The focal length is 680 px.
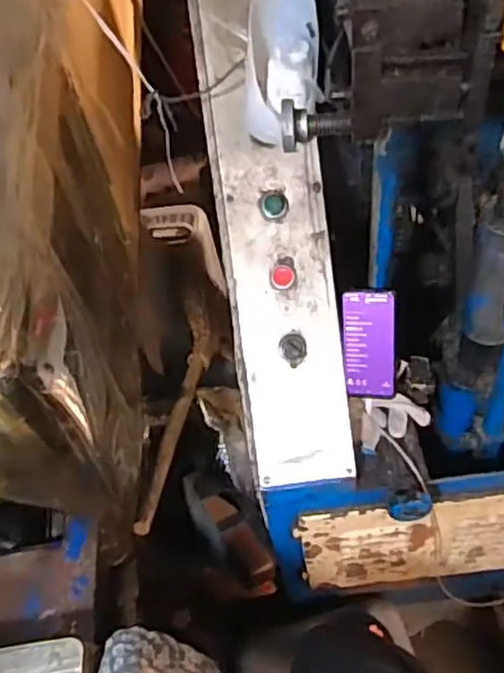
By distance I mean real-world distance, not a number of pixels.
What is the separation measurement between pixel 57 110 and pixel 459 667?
1.192m

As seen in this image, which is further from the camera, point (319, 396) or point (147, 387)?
point (147, 387)

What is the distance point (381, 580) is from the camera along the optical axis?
1096 mm

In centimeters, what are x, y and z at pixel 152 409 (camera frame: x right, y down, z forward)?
(-18.6, 13.9, 128.2)

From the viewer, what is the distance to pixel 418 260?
1.137m

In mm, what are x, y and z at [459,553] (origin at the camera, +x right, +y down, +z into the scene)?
(334, 349, 1049)

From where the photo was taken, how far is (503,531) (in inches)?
39.31

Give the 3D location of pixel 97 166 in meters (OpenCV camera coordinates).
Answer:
(-0.204, -0.224, 0.942)

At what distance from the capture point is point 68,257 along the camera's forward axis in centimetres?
75.9

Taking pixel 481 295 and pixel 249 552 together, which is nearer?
pixel 481 295

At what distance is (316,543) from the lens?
98.7 centimetres

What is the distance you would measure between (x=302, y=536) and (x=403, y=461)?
19.1 cm

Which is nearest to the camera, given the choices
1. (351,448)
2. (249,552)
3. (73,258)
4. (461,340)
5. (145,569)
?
(73,258)

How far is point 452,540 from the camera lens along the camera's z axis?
1018 mm

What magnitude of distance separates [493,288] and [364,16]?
0.363 metres

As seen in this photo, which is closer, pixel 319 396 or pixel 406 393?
pixel 319 396

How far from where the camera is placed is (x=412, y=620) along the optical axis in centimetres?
136.1

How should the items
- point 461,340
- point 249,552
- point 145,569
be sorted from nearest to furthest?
point 461,340 → point 249,552 → point 145,569

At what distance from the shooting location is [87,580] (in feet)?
2.497

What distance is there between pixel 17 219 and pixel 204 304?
2.740ft

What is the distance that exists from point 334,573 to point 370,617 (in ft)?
0.440

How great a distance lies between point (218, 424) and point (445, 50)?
0.823 metres

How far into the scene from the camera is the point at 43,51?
0.788 m
